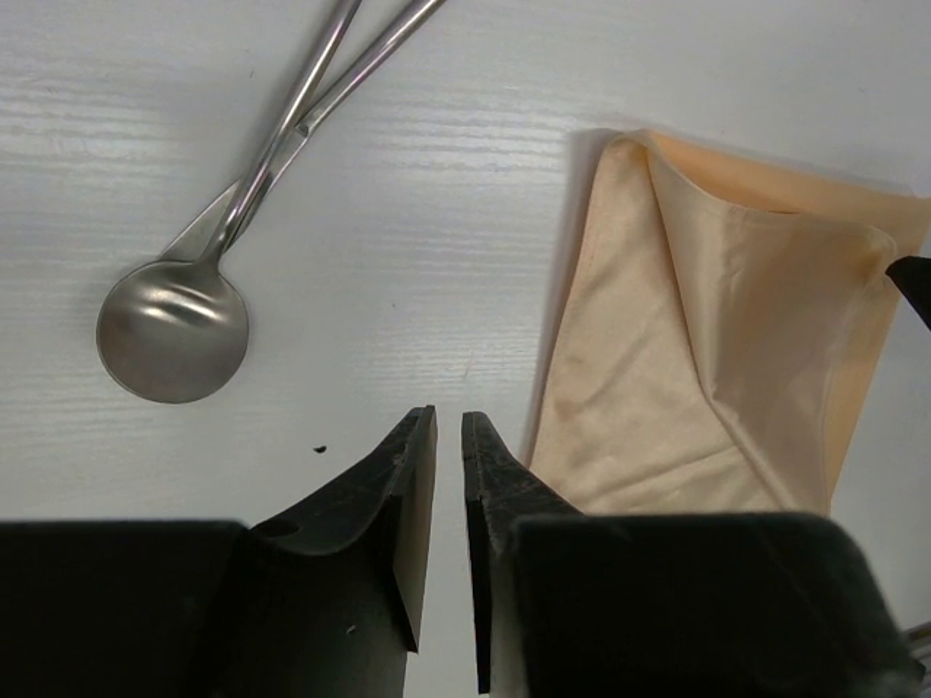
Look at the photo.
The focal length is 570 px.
1. Assuming the gripper does not move, does the utensils near (291,130) need to slide leftward to line up with it?
A: No B: Yes
A
2. Judging by the camera view, is the spoon near (172,332) farther away than 70mm from the gripper's fingertips, straight-line?
A: No B: Yes
B
3. To land on the utensils near (291,130), should the spoon near (172,332) move up or down on screen?
A: down B: up
B
